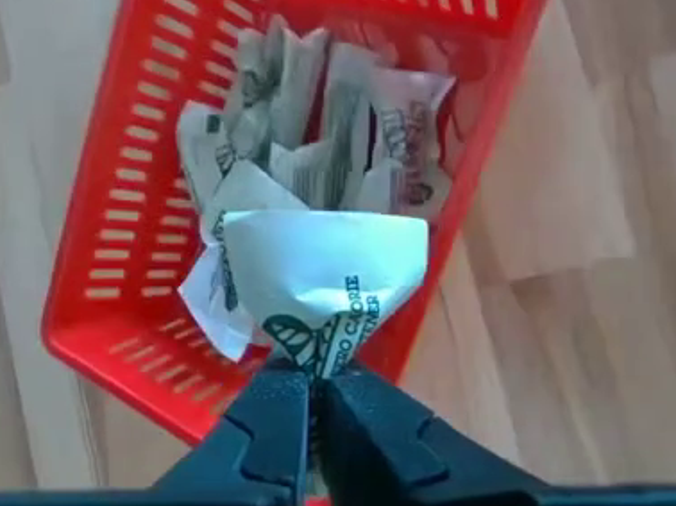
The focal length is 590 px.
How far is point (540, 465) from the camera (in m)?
0.17
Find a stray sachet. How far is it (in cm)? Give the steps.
Location: (329, 265)
Opposite edges: (238, 295), (410, 295)
Apparent size = 410 - 238 = 172 px
Real size ~ 2.7 cm
Depth = focal length * real size / apparent size = 590 * 2.7 / 172 = 9.3 cm
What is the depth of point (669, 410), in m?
0.16
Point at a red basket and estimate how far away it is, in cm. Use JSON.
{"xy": [437, 2], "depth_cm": 16.9}
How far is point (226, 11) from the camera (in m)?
0.20
